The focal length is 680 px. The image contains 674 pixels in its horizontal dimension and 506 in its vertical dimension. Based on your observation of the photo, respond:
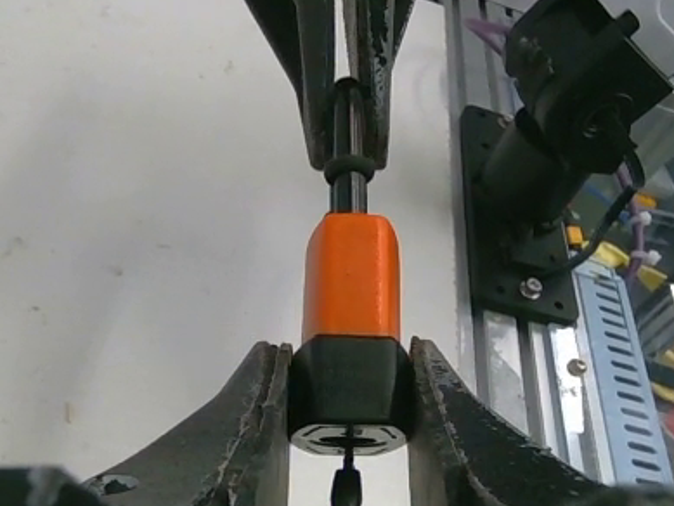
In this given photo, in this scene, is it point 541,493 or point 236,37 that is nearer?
point 541,493

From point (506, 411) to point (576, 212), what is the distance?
190 mm

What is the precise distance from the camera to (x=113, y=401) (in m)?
0.297

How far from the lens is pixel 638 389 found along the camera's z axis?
0.397 metres

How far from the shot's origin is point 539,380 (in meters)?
0.380

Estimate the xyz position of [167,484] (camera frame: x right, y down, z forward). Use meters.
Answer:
(-0.018, 0.025, 0.072)

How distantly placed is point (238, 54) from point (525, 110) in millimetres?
208

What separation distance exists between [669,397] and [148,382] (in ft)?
0.989

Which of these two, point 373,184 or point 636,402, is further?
point 373,184

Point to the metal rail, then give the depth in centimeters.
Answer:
[614,356], 40.8 centimeters

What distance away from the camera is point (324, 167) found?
15.2cm

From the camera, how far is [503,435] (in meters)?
0.090

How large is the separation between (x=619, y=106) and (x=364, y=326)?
298 mm

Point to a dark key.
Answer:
(347,503)

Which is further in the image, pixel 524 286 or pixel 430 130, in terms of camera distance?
pixel 430 130

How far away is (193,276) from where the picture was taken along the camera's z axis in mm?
353

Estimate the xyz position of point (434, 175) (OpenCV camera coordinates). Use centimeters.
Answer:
(6.7, -5.3, 47.0)

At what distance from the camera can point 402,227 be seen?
426 mm

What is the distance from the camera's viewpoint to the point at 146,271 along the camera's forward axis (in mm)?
347
